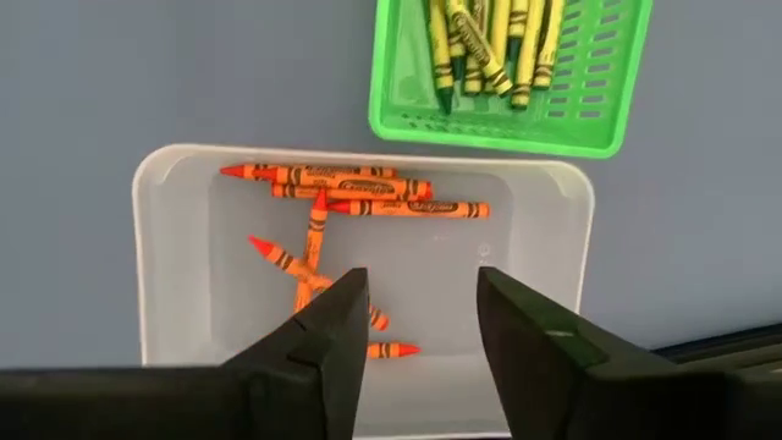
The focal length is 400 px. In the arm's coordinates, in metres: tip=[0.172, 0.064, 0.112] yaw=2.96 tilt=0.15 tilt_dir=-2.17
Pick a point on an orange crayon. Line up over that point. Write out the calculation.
Orange crayon: at (424, 208)
Where the gripper would land: (396, 209)
Offset right in the image ≈ 0.015 m
Offset up in the image ≈ 0.001 m
Image right, in the arm's axes = (cos(yaw), sin(yaw)) = (cos(2.96), sin(2.96)) = (-0.984, 0.181)
Image up, in the arm's axes = (-sin(yaw), cos(yaw)) = (-0.181, -0.984)
Move = offset right × image right + offset up × image up = 0.015 × (-0.984, 0.181) + 0.001 × (-0.181, -0.984) = (-0.015, 0.002) m
Target = tip + move = (0.172, 0.064) + (-0.015, 0.002) = (0.157, 0.066) m
Distance to move = √((-0.015)² + 0.002²) = 0.015 m
Lined up before moving (within 0.02 m)? 0.015 < 0.02, so yes
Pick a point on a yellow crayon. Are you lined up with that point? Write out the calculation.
Yellow crayon: at (473, 38)
Where the gripper would land: (396, 209)
Offset right in the image ≈ 0.037 m
Offset up in the image ≈ 0.086 m
Image right, in the arm's axes = (cos(yaw), sin(yaw)) = (cos(2.96), sin(2.96)) = (-0.984, 0.181)
Image up, in the arm's axes = (-sin(yaw), cos(yaw)) = (-0.181, -0.984)
Move = offset right × image right + offset up × image up = 0.037 × (-0.984, 0.181) + 0.086 × (-0.181, -0.984) = (-0.052, -0.078) m
Target = tip + move = (0.172, 0.064) + (-0.052, -0.078) = (0.120, -0.014) m
Distance to move = √((-0.052)² + (-0.078)²) = 0.094 m
Lined up (within 0.02 m)? 0.094 ≥ 0.02, so no
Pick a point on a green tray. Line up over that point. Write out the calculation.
Green tray: at (571, 124)
Where the gripper would land: (396, 209)
Offset right in the image ≈ 0.082 m
Offset up in the image ≈ 0.046 m
Image right, in the arm's axes = (cos(yaw), sin(yaw)) = (cos(2.96), sin(2.96)) = (-0.984, 0.181)
Image up, in the arm's axes = (-sin(yaw), cos(yaw)) = (-0.181, -0.984)
Move = offset right × image right + offset up × image up = 0.082 × (-0.984, 0.181) + 0.046 × (-0.181, -0.984) = (-0.089, -0.030) m
Target = tip + move = (0.172, 0.064) + (-0.089, -0.030) = (0.083, 0.034) m
Distance to move = √((-0.089)² + (-0.030)²) = 0.094 m
Lined up before moving (within 0.02 m)? 0.094 ≥ 0.02, so no
